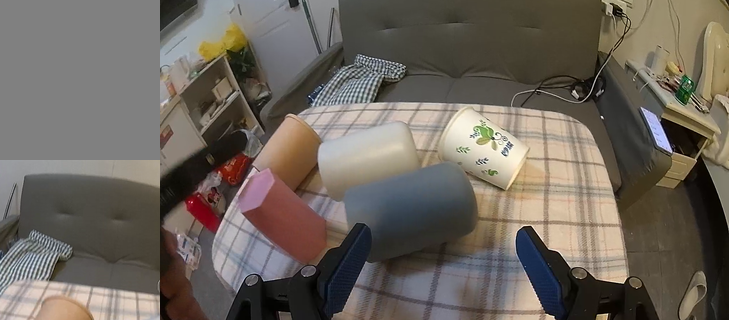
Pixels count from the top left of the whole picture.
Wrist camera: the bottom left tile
### What depth would a depth sensor at the camera report for the point at (98, 223)?
Options: 62.9 centimeters | 93.8 centimeters
93.8 centimeters

### What distance separates the point at (81, 318) from the camera?
Options: 40.6 centimeters | 76.1 centimeters | 142.3 centimeters | 21.7 centimeters
21.7 centimeters

### Identify the one closer to the camera: the point at (137, 259) or the point at (5, 165).
Options: the point at (137, 259) | the point at (5, 165)
the point at (137, 259)

